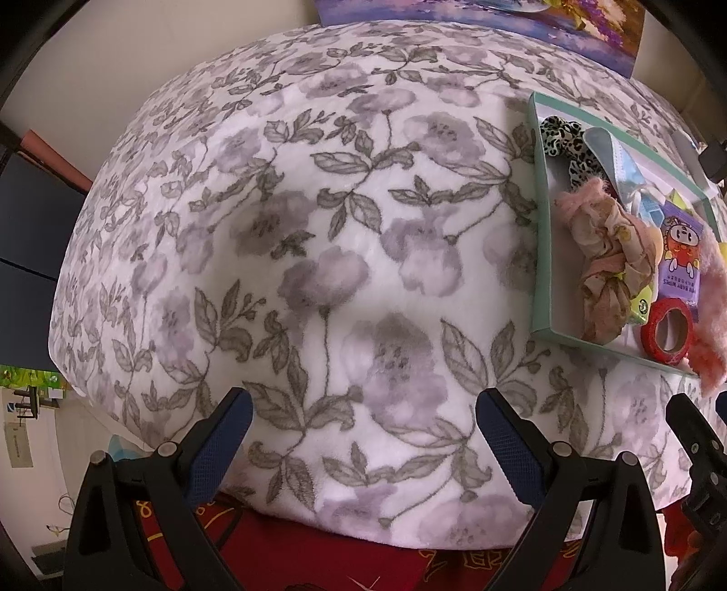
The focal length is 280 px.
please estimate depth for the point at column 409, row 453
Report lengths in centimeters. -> Along the camera's viewing axis, the point at column 409, row 453 is 16.0 cm out.
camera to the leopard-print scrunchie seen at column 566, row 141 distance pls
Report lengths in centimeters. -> Looking through the camera, the leopard-print scrunchie seen at column 566, row 141 is about 14.5 cm away.
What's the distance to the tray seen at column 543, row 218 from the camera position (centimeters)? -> Along the camera's viewing axis, the tray seen at column 543, row 218 is 15.6 cm out.
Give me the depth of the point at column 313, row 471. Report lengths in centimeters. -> The distance between the lens and the point at column 313, row 471 is 16.6 cm.
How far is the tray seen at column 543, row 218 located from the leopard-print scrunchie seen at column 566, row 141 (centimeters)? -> Taking depth into account, the tray seen at column 543, row 218 and the leopard-print scrunchie seen at column 566, row 141 are 8.2 cm apart.
